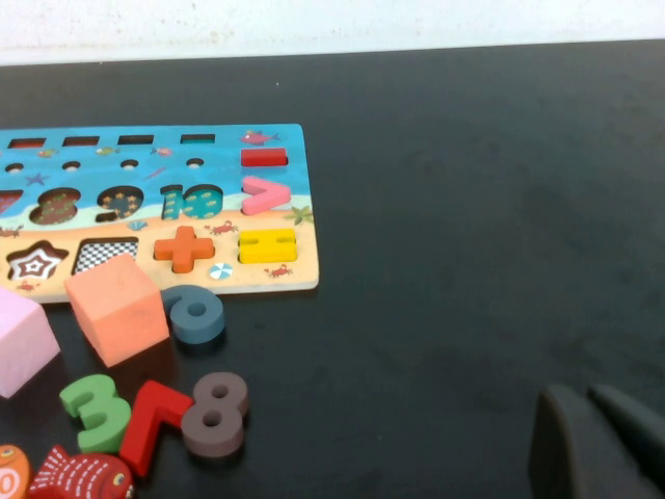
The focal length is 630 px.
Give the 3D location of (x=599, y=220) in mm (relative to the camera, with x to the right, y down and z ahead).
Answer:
(143, -19, 330)

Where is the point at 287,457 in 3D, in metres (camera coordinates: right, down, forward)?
(-0.013, 0.071, 0.223)

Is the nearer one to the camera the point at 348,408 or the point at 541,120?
the point at 348,408

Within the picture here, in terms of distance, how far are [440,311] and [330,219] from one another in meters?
0.083

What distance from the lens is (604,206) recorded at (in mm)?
339

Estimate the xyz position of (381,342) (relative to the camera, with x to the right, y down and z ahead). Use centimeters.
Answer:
(2.4, 3.6, 26.3)

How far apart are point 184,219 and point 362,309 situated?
0.358ft

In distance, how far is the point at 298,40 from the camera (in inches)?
19.97

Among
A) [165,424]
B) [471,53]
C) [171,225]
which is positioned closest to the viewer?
[165,424]

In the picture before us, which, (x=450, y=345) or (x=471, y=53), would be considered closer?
(x=450, y=345)

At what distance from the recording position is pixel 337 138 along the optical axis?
1.284 ft

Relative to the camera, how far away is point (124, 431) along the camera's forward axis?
0.221m

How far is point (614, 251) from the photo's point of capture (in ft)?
1.021

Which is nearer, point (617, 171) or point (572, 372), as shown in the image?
point (572, 372)

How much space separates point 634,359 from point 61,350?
0.765 feet

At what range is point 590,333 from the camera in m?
0.272

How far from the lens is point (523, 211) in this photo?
1.102 ft

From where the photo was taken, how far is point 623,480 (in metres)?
0.080

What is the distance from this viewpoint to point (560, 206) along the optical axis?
1.116 feet

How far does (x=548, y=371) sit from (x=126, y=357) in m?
0.169

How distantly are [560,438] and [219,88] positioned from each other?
1.280ft

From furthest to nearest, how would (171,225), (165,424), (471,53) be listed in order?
1. (471,53)
2. (171,225)
3. (165,424)

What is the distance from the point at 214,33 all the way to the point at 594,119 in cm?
28.8
